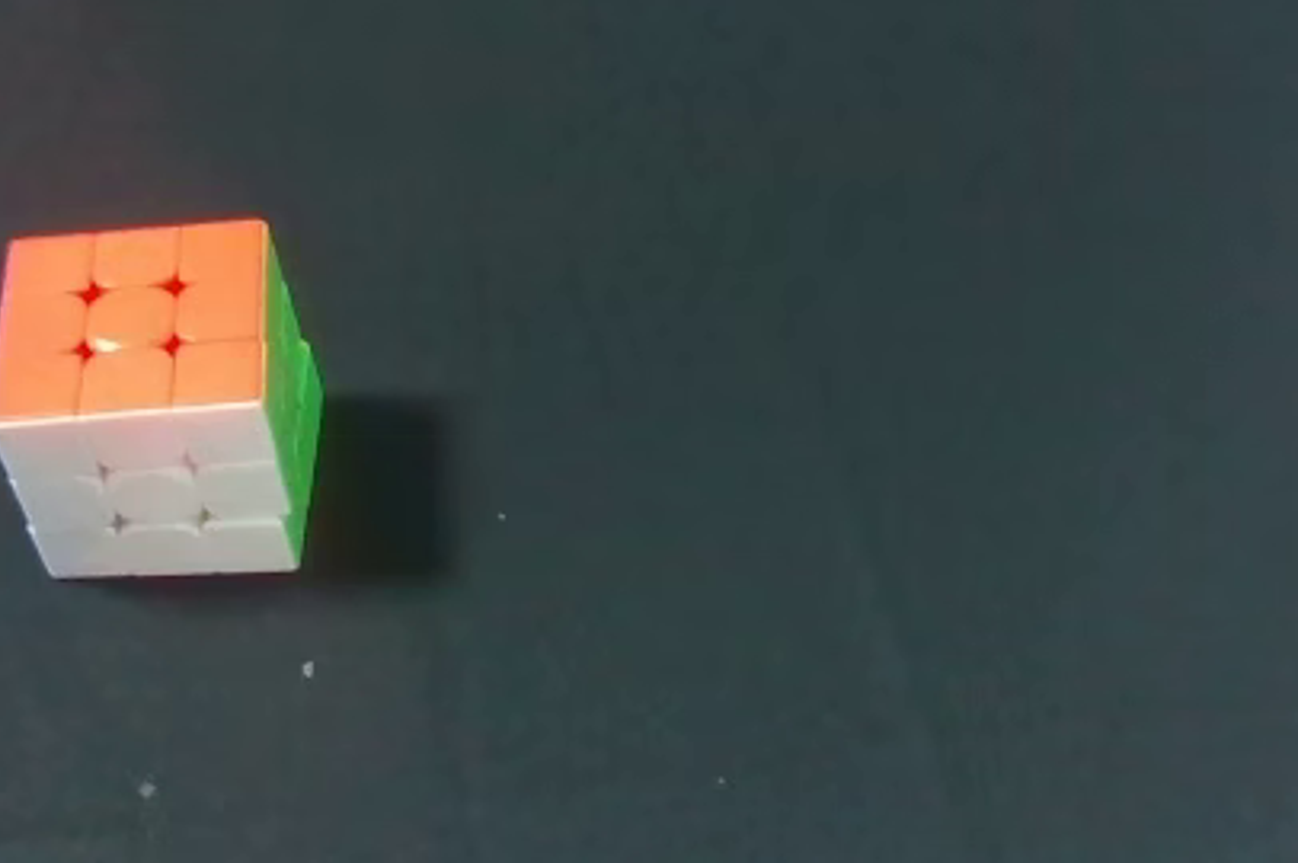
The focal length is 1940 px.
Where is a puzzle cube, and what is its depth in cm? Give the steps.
Position in the image: (155, 391)
Edge pixels: (146, 231), (159, 573)
Span in the image = √((159 − 146)² + (573 − 231)²) = 342 px
Real span ≈ 7.7 cm
Distance = focal length × real span ÷ span in the image = 1940 × 7.7 ÷ 342 = 43.7 cm
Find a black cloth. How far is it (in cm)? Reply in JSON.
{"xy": [967, 727], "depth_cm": 42.8}
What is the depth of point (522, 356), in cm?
50.0
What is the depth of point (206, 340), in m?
0.417
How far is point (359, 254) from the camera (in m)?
0.525
